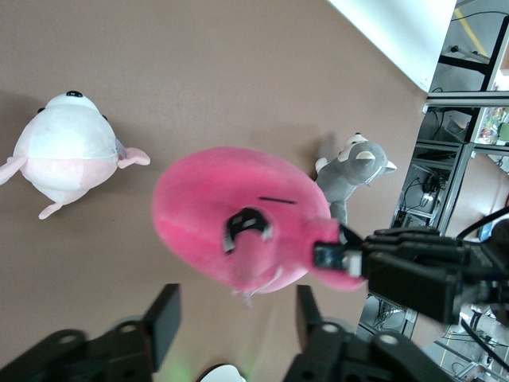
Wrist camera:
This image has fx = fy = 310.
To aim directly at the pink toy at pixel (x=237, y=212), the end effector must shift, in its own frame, up.
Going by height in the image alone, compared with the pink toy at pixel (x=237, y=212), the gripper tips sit lower.
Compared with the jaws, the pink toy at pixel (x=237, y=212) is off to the left.
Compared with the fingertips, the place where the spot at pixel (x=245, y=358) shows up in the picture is lower.
